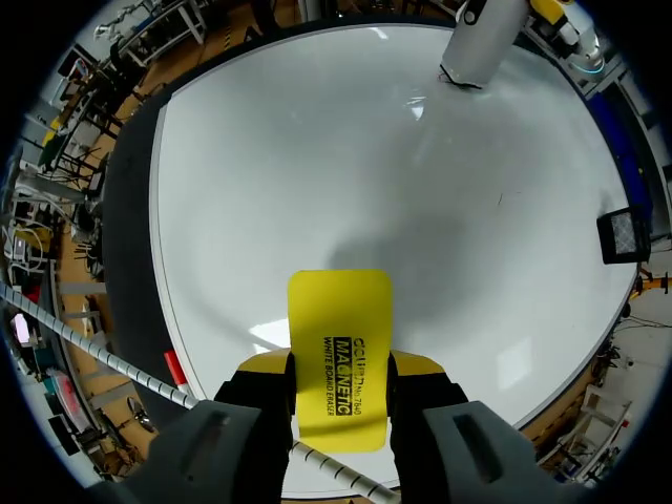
1. Which one's nearer, the yellow eraser at x=338, y=316 or point x=475, y=95?
the yellow eraser at x=338, y=316
2. What's the depth of point x=513, y=343 in this frame?
150 millimetres
3. From the camera's point of view, which is nearer: point x=174, y=294 or point x=339, y=443?
point x=339, y=443
